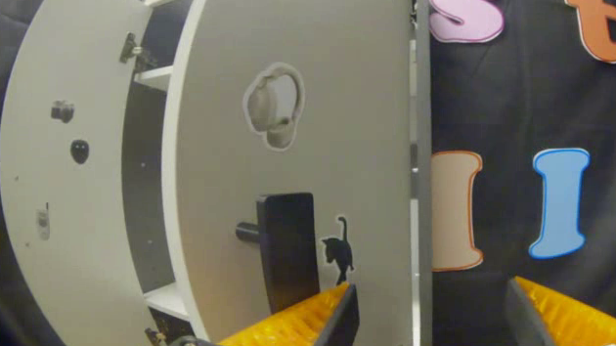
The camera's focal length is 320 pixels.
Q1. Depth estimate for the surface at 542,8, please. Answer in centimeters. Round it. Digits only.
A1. 53

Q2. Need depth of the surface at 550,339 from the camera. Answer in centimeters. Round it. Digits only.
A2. 7

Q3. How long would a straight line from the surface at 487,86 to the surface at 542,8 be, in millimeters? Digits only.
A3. 321

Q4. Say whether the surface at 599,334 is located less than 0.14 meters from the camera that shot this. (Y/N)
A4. Y

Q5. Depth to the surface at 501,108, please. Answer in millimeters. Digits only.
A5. 602

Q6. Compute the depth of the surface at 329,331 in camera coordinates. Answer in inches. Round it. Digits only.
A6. 4

